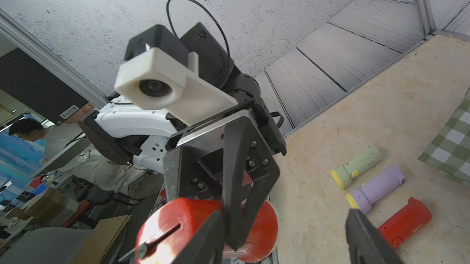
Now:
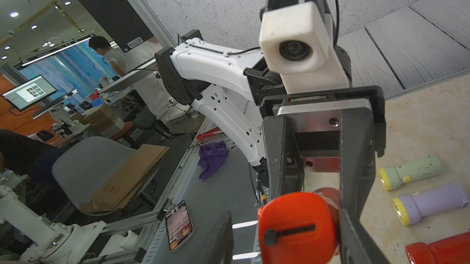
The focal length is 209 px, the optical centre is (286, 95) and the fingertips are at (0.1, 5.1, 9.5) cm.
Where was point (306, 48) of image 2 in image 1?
[163, 83]
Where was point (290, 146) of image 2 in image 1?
[192, 171]
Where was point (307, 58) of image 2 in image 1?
[171, 91]
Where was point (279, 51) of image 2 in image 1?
[141, 92]
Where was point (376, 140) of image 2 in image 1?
[268, 141]
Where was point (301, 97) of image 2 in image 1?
[199, 125]
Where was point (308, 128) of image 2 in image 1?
[208, 150]
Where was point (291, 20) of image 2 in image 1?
[137, 65]
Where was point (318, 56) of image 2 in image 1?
[174, 87]
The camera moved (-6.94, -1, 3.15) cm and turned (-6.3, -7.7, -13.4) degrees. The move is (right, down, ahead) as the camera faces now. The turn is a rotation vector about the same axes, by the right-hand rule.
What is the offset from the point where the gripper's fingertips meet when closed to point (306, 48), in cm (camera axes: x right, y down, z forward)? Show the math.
In image 1: (163, 83)
Lens distortion: small
With the camera's turn undone = (163, 83) rotated by (6.3, 7.7, 13.4) degrees = (204, 38)
Disparity in x = 204 − 306 = -102 px
Pixels from centre = 204 − 286 = -82 px
Depth = (focal length × move right − pixels from centre × move ahead) ÷ disparity = (209 × (-6.94) − (-82) × 3.15) ÷ (-102) = (-1450.46 − (-258.3)) ÷ (-102) = -1192.16 ÷ (-102) = 11.7 cm
Right of the camera = (x − centre x) × depth ÷ focal length = (306 − 286) × 11.7 ÷ 209 = 1.1 cm
Down from the camera = (y − centre y) × depth ÷ focal length = (48 − 95) × 11.7 ÷ 209 = -2.6 cm
From the fingertips = (right, down, depth) − fingertips = (1.1, -2.6, 11.7) − (0.1, 5.1, 9.5) = (1.0, -7.7, 2.2) cm
Between the fingers? no
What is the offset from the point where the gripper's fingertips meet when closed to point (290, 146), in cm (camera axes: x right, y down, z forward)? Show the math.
In image 1: (192, 171)
Lens distortion: small
With the camera's turn undone = (192, 171) rotated by (6.3, 7.7, 13.4) degrees = (215, 124)
Disparity in x = 215 − 290 = -75 px
Pixels from centre = 215 − 286 = -71 px
Depth = (focal length × move right − pixels from centre × move ahead) ÷ disparity = (209 × (-6.94) − (-71) × 3.15) ÷ (-75) = (-1450.46 − (-223.65)) ÷ (-75) = -1226.81 ÷ (-75) = 16.4 cm
Right of the camera ≈ 0.3 cm
Down from the camera ≈ 3.8 cm
From the fingertips = (right, down, depth) − fingertips = (0.3, 3.8, 16.4) − (0.1, 5.1, 9.5) = (0.2, -1.3, 6.9) cm
Between the fingers? no
